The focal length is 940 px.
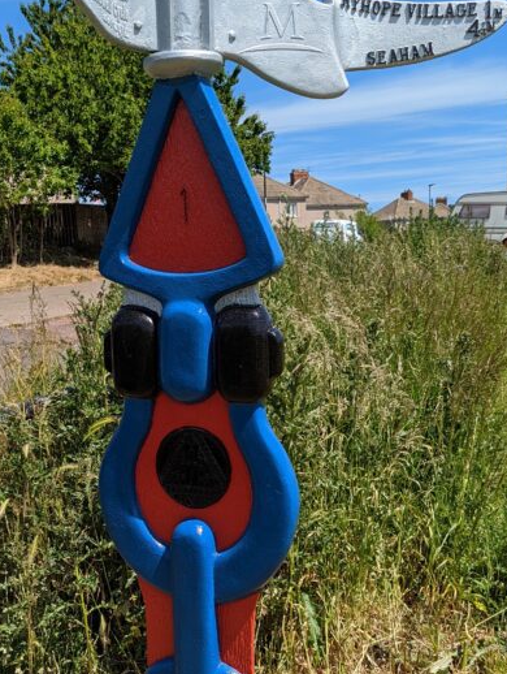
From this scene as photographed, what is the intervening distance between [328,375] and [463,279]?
2941mm

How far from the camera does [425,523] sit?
3783mm

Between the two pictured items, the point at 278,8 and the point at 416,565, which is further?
the point at 416,565

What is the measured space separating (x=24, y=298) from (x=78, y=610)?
1421 cm

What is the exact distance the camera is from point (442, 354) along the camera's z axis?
492cm

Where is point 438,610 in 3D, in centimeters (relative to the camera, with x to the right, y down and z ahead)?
(70, 105, 359)

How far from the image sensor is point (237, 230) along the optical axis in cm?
188

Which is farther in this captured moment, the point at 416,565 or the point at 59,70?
the point at 59,70

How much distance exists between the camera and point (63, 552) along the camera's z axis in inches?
120

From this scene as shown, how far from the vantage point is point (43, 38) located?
24.2 meters

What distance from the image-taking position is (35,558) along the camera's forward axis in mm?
3057

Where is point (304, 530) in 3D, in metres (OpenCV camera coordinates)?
(0.18, 0.67, 3.24)

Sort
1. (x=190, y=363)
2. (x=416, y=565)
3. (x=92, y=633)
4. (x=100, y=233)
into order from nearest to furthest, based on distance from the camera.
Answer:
(x=190, y=363) → (x=92, y=633) → (x=416, y=565) → (x=100, y=233)

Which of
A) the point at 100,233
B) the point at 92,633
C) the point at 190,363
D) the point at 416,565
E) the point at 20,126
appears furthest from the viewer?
the point at 100,233

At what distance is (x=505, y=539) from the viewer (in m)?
3.92

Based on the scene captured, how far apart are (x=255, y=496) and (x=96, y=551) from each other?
4.47ft

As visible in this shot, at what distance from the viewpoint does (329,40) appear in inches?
83.6

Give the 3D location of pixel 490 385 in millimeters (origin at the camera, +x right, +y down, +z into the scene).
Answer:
(1288, 274, 5262)

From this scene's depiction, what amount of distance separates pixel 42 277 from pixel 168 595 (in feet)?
61.9

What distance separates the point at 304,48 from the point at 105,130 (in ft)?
71.1

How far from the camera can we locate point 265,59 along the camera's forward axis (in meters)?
2.06

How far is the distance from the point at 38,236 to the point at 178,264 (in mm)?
21229

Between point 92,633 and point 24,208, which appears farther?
point 24,208
